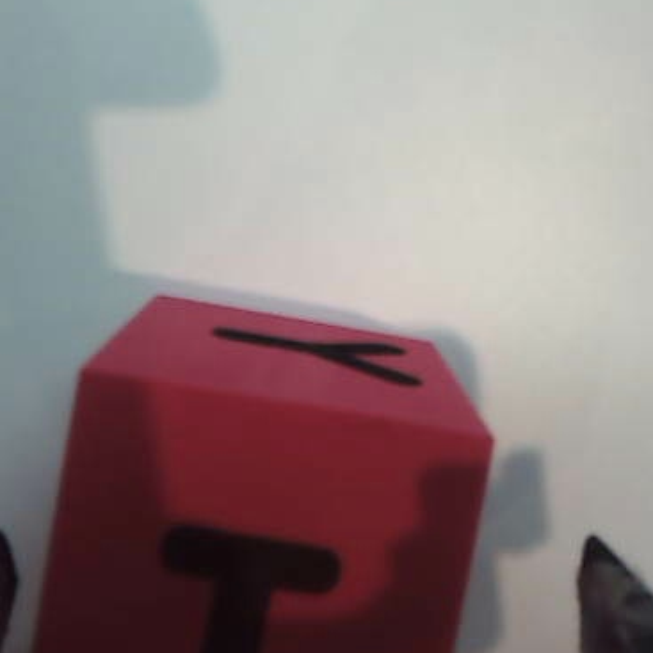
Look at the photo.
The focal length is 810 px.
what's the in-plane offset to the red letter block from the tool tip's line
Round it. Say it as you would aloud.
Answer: zero centimetres left and one centimetre up
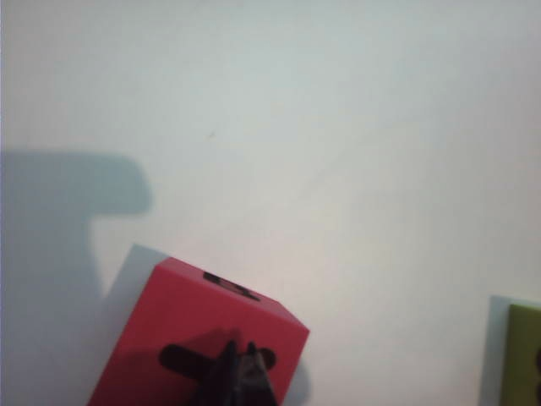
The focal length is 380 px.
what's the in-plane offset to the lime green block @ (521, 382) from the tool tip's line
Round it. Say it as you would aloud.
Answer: twelve centimetres right and seven centimetres down
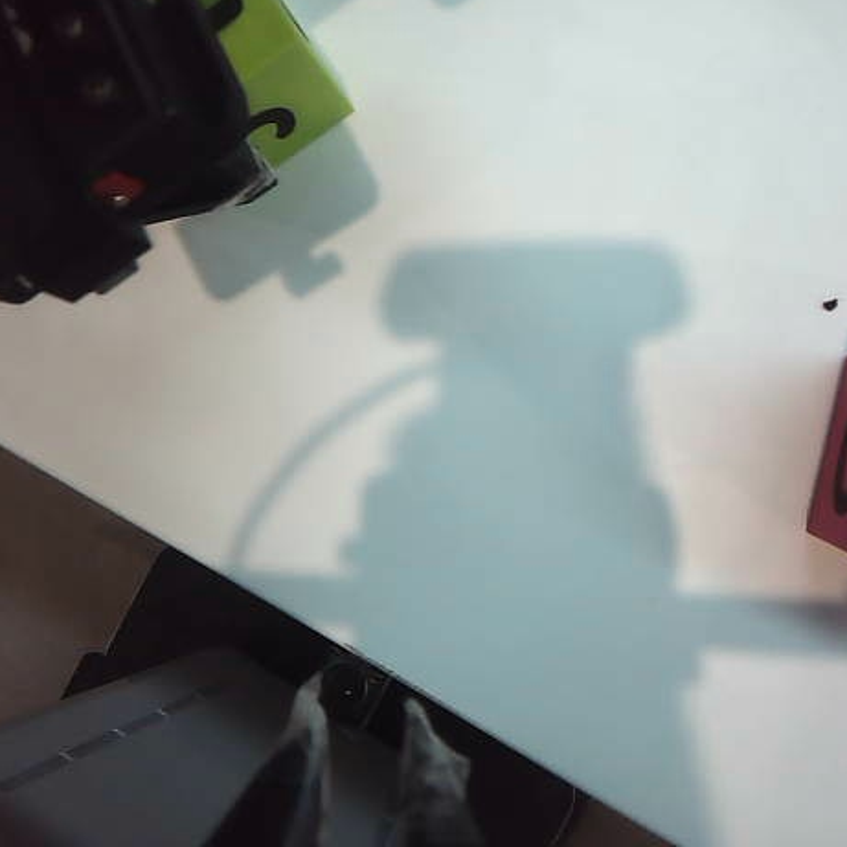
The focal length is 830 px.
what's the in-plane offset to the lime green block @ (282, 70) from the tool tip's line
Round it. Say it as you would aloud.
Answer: four centimetres left and four centimetres up
